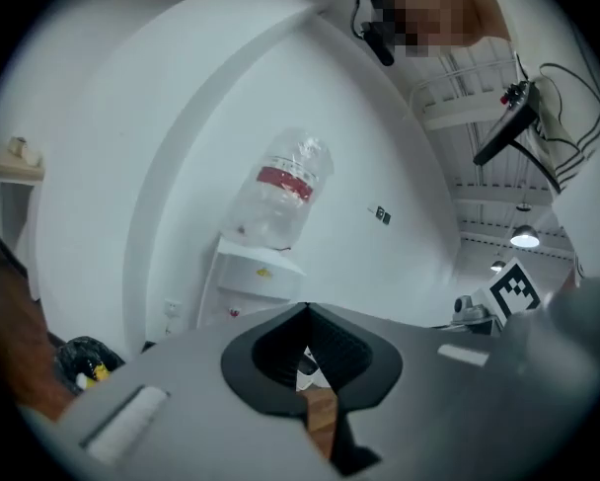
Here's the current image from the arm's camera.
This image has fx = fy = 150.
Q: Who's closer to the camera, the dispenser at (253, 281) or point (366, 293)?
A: The dispenser at (253, 281).
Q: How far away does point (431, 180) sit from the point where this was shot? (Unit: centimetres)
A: 154.5 cm.
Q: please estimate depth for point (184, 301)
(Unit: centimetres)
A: 60.2 cm.
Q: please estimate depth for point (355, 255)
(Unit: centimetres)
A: 105.9 cm.
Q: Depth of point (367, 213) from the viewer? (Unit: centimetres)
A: 104.6 cm.
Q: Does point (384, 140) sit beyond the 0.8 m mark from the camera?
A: Yes.
